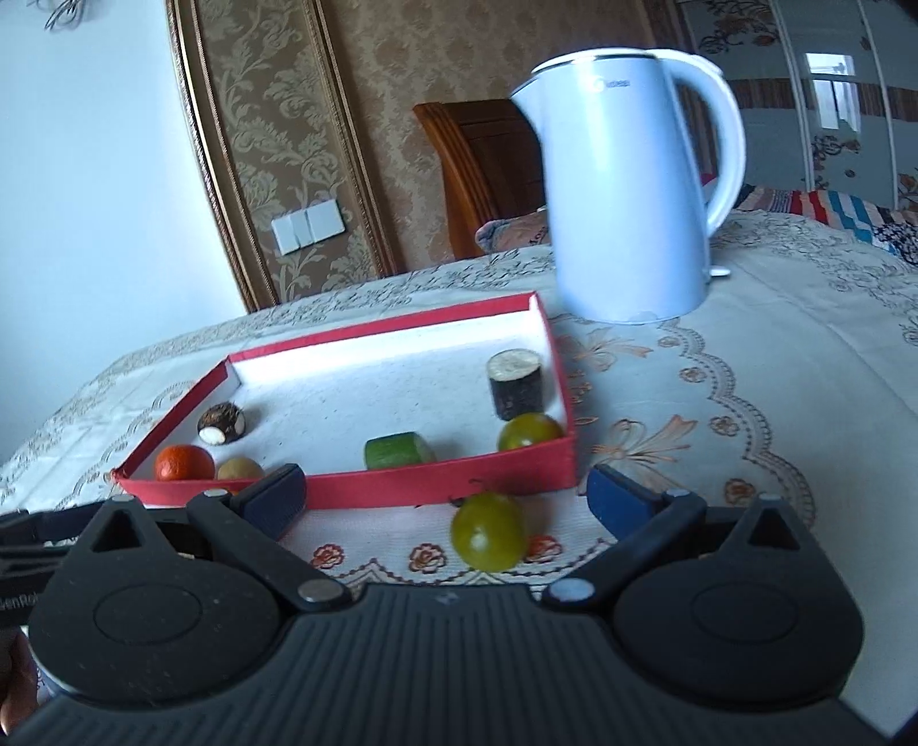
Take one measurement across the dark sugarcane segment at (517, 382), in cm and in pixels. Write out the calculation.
Physical span ≈ 3.0 cm
Edges: (491, 389), (541, 377)
Span in the image = √((541 − 491)² + (389 − 377)²) = 51 px
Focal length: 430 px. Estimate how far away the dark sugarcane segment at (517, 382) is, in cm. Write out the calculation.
Distance from the camera = focal length × physical span ÷ span in the image = 430 × 3.0 ÷ 51 = 25.3 cm
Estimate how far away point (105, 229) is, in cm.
75.1
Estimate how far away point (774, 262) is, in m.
0.37
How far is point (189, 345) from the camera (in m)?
0.64
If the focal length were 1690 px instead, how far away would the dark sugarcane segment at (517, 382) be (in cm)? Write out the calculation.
Distance from the camera = focal length × physical span ÷ span in the image = 1690 × 3.0 ÷ 51 = 99.4 cm
